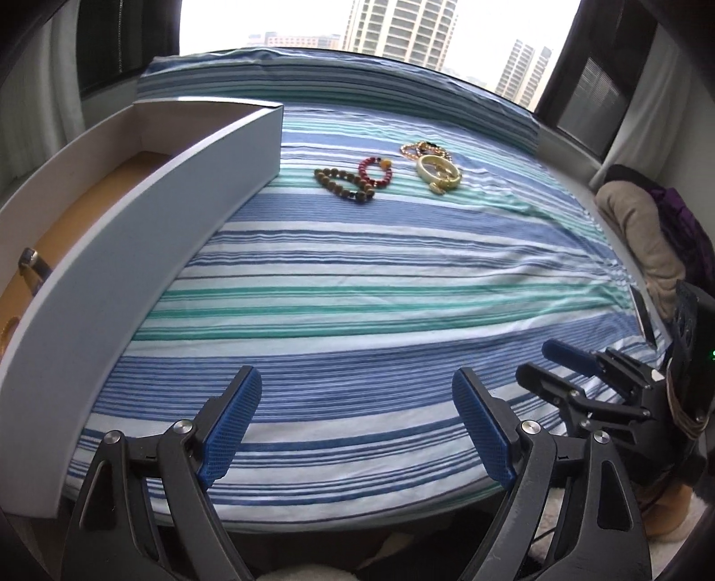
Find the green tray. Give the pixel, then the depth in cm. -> not in this picture
What is the distance between pixel (165, 128) and the striped bedsheet seen at (358, 277), measured point to point? In cm, please. Number only. -> 39.3
What is the depth value of the long white box seen at (148, 215)? In cm, please. Number only. -> 15.4
